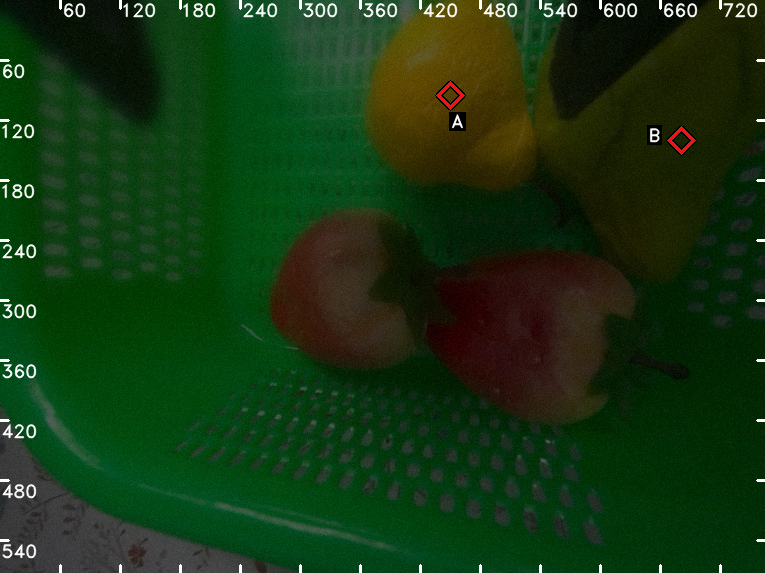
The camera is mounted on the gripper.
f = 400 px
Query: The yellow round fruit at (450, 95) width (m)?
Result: Roughly 0.053 meters
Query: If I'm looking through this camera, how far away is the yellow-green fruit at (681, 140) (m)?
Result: Roughly 0.110 meters
